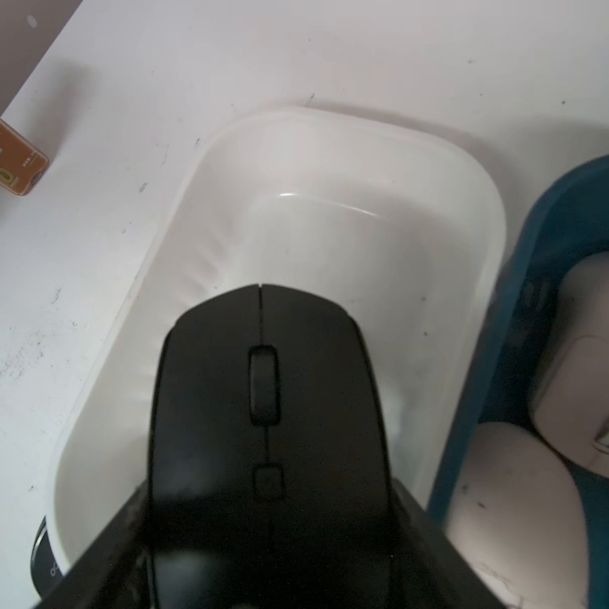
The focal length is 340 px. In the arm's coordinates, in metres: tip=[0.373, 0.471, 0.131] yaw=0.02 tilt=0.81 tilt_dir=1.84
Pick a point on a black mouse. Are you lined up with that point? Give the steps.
Black mouse: at (269, 523)
Where the gripper would land if it went straight down: (273, 495)
Gap right in the picture ≈ 0.005 m
Gap up in the picture ≈ -0.001 m
Picture right, in the arm's axes = (cos(yaw), sin(yaw)) = (cos(0.02), sin(0.02)) = (1.000, 0.020)
Picture up, in the arm's axes = (-sin(yaw), cos(yaw)) = (-0.020, 1.000)
Move = gap right × picture right + gap up × picture up = 0.005 × (1.000, 0.020) + (-0.001) × (-0.020, 1.000) = (0.005, -0.001) m
Goal = tip + move = (0.373, 0.471) + (0.005, -0.001) = (0.378, 0.470) m
Distance to move = √(0.005² + (-0.001)²) = 0.005 m
Lined up (within 0.02 m)? 0.005 < 0.02, so yes
